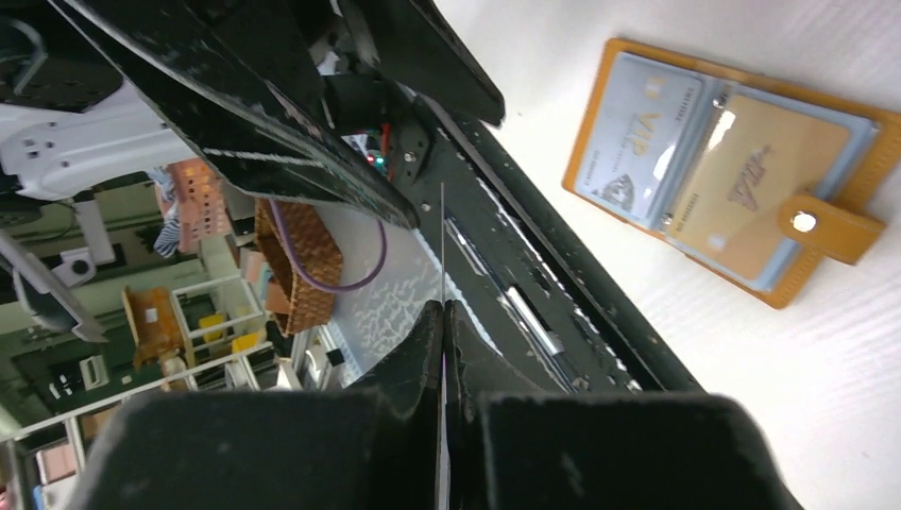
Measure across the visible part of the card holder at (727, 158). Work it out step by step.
True size: about 16.5 cm
Edges: (578, 138), (881, 223)
Size in pixels = sqrt((881 - 578)^2 + (223 - 138)^2) = 315 px
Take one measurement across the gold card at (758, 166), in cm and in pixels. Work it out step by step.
True size: about 8.5 cm
Edges: (704, 256), (793, 111)
Size in pixels = sqrt((793 - 704)^2 + (256 - 111)^2) = 170 px
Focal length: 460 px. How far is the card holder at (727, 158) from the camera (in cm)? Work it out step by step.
Depth = focal length * true size / size in pixels = 460 * 16.5 / 315 = 24.1 cm
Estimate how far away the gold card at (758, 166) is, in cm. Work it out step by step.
Depth = focal length * true size / size in pixels = 460 * 8.5 / 170 = 23.0 cm
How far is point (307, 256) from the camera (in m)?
0.685
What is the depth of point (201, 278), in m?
4.661
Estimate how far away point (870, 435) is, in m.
0.232
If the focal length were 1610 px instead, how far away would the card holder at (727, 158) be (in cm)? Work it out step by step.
Depth = focal length * true size / size in pixels = 1610 * 16.5 / 315 = 84.3 cm
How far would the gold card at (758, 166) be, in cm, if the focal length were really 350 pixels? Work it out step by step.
Depth = focal length * true size / size in pixels = 350 * 8.5 / 170 = 17.5 cm
